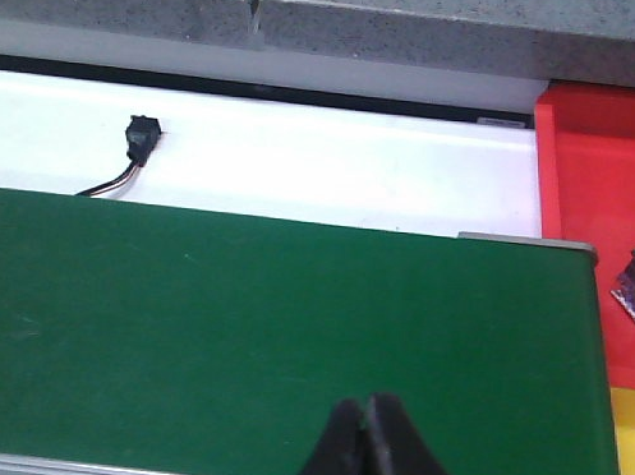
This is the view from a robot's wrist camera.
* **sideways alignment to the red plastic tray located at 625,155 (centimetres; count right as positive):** 20
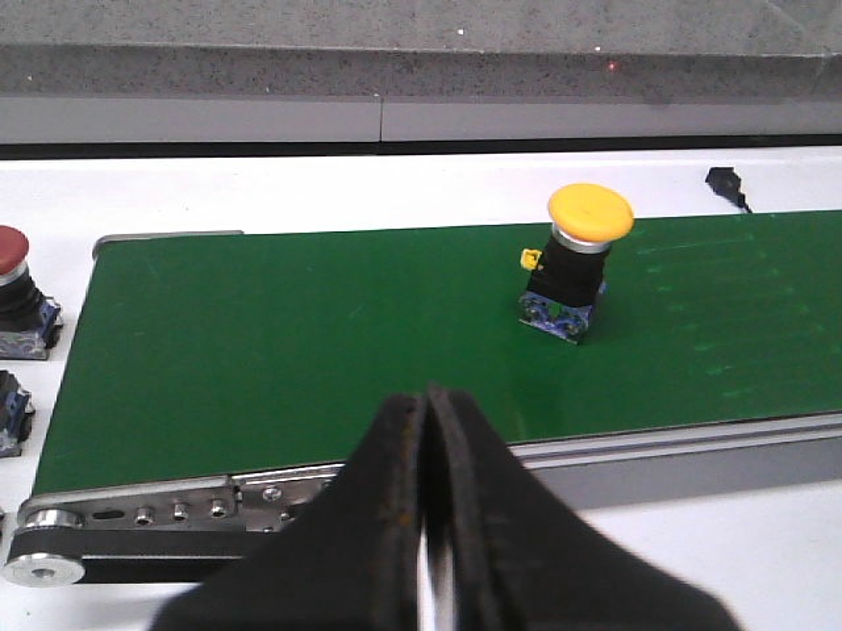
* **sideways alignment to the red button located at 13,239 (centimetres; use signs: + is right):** -21
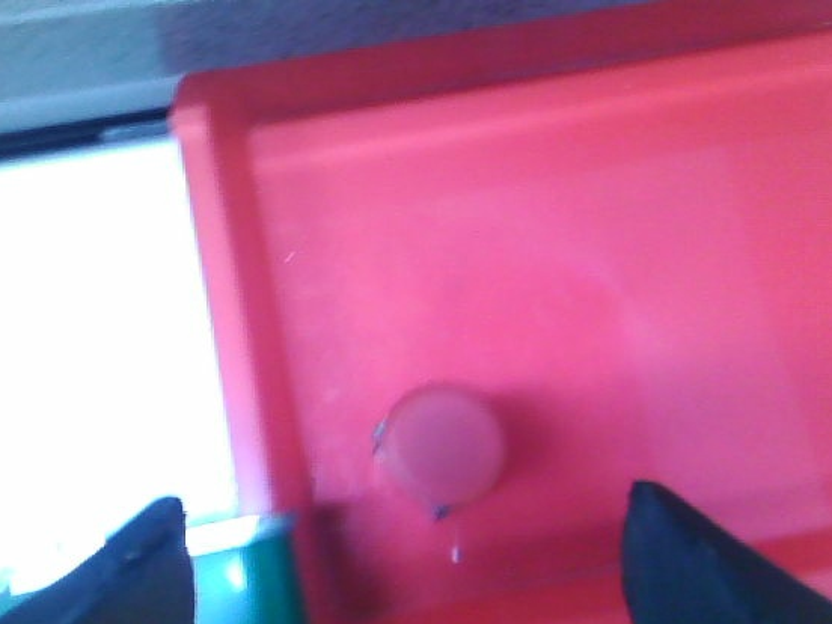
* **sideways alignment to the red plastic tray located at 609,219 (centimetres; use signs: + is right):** 9
